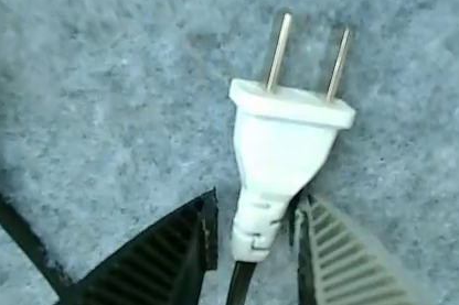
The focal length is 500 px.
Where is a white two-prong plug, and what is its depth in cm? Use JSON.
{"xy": [285, 131], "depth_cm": 10.1}
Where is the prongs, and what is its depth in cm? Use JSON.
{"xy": [278, 47], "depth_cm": 10.0}
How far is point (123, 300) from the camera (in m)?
0.091
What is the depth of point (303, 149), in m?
0.104
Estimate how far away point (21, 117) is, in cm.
10.9
